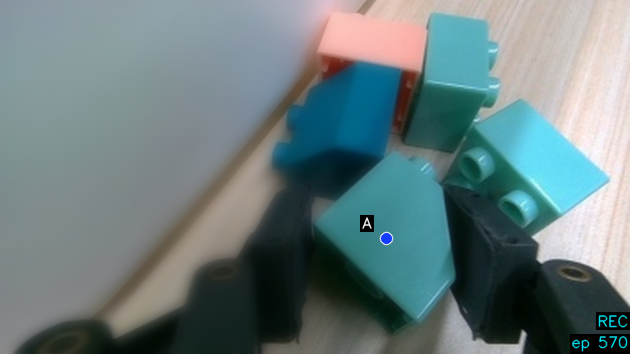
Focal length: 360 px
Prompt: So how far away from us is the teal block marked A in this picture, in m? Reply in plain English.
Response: Close to 0.082 m.

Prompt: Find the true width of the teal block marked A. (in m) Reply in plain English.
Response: Just about 0.029 m.

